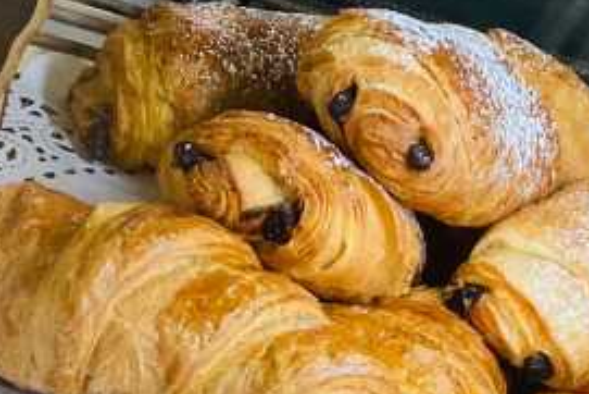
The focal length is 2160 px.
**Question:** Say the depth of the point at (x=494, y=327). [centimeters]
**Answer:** around 65.2 cm

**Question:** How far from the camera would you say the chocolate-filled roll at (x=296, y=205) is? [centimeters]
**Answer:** around 59.5 cm

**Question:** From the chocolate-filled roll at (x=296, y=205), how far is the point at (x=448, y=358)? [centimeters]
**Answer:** around 6.2 cm

